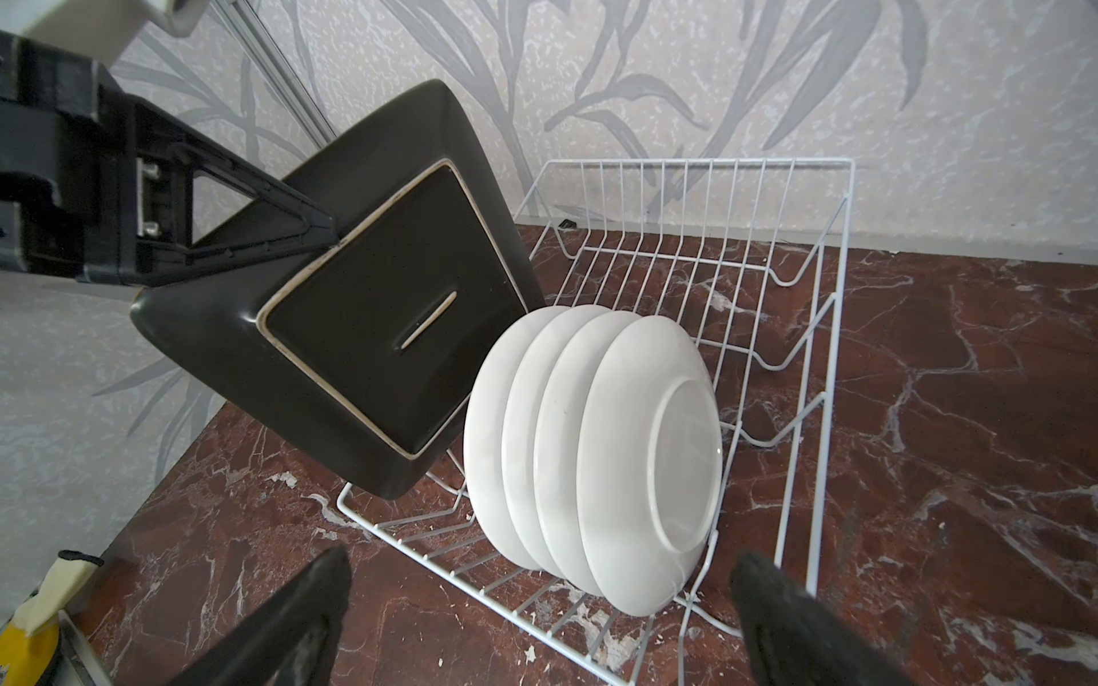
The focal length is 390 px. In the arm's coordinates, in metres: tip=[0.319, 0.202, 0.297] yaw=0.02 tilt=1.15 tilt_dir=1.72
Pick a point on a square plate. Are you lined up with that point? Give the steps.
Square plate: pixel (356, 309)
Going straight down, the gripper lands at: (633, 633)
Gap right in the picture ~ -0.113 m
Gap up in the picture ~ 0.135 m
Picture right, in the arm's axes = (cos(yaw), sin(yaw)) = (cos(0.02), sin(0.02)) = (1.000, 0.020)
Picture up, in the arm's axes = (-sin(yaw), cos(yaw)) = (-0.020, 1.000)
Move = gap right * picture right + gap up * picture up = -0.113 * (1.000, 0.020) + 0.135 * (-0.020, 1.000) = (-0.116, 0.133) m
Target = tip + move = (0.319, 0.202) + (-0.116, 0.133) = (0.203, 0.335) m
Distance to move = sqrt((-0.116)**2 + 0.133**2) = 0.176 m
Lined up (within 0.02 m)? 0.176 >= 0.02, so no
